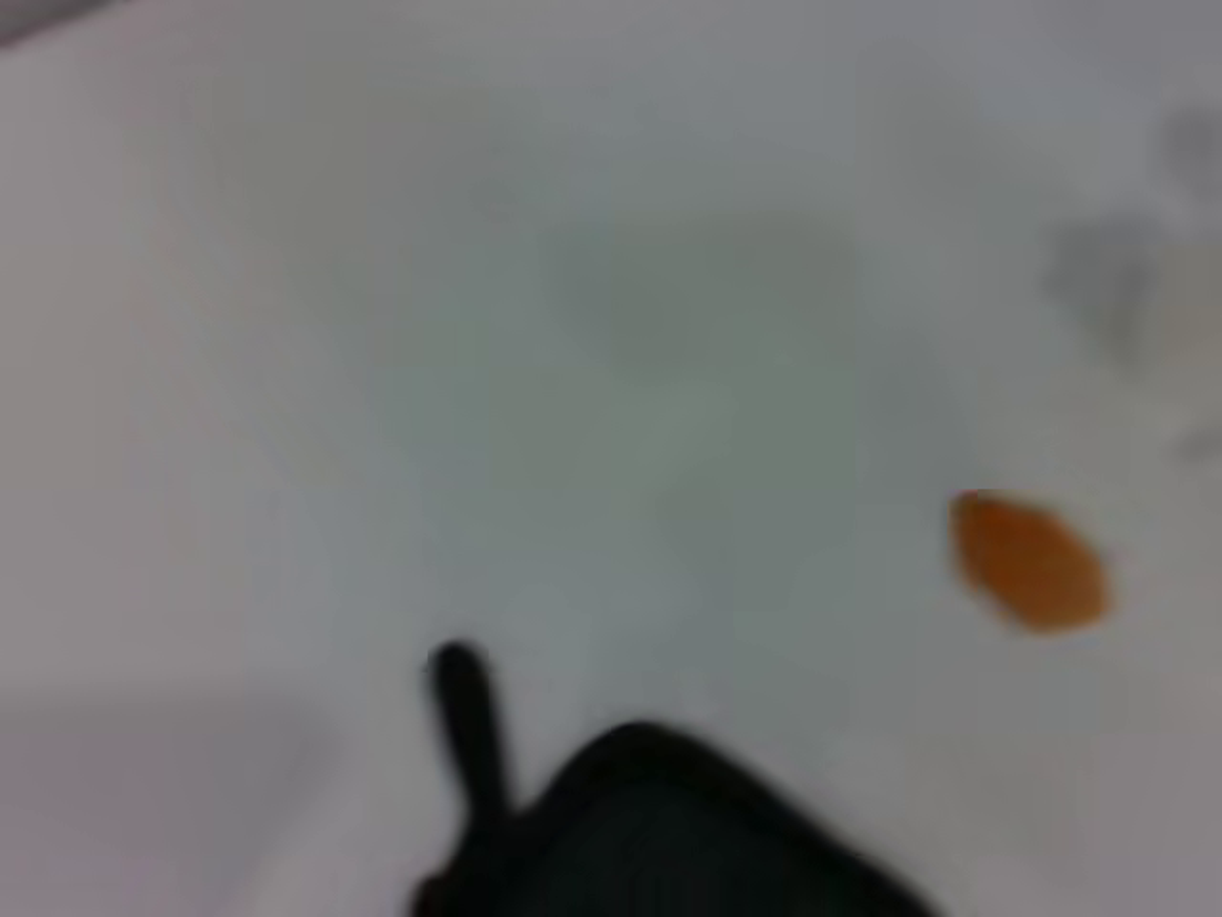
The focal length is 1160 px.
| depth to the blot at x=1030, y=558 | 0.373 m. |
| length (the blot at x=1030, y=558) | 0.058 m. |
